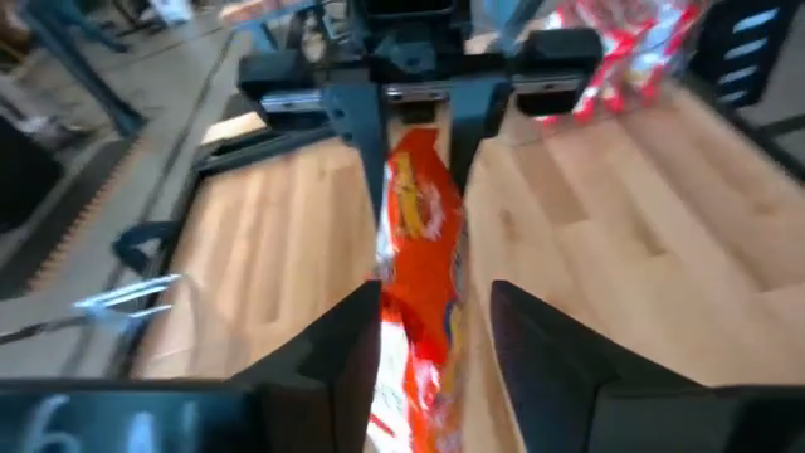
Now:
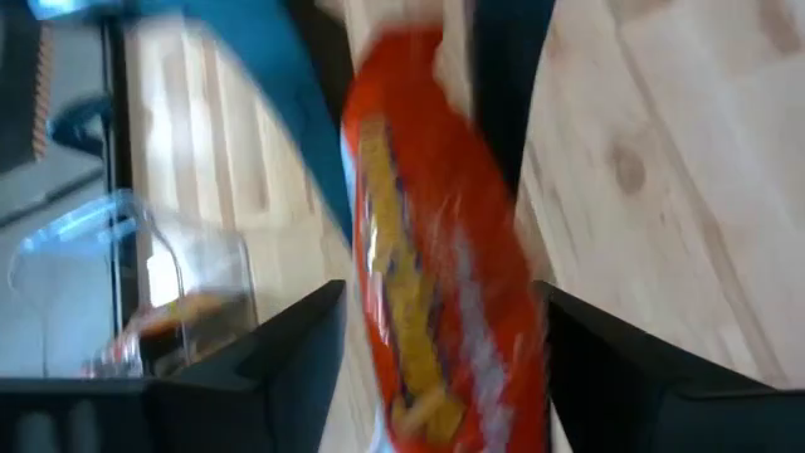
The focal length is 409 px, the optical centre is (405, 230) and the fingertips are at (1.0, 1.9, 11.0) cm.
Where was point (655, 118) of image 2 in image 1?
[579, 285]
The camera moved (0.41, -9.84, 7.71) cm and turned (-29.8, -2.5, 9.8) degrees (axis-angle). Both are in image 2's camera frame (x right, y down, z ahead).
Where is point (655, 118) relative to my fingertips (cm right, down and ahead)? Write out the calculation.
In image 1: (579, 285)
Lens distortion: small
With the camera's turn undone = (579, 285) rotated by (29.8, 2.5, -9.8) degrees = (606, 26)
Parallax in y = 26 - 118 = -92 px
Pixels from centre = 26 - 230 = -204 px
Depth = (focal length × move down - pixels from centre × move ahead) / parallax = (409 × (-9.84) - (-204) × 7.71) / (-92) = (-4024.56 - (-1572.84)) / (-92) = -2451.72 / (-92) = 26.6 cm
Right of the camera ≈ 16.5 cm
Down from the camera ≈ -7.3 cm
From the fingertips = (right, down, depth) - fingertips = (16.5, -7.3, 26.6) - (1.0, 1.9, 11.0) = (15.5, -9.2, 15.6) cm
If I closed now, would that point be between the fingertips? no
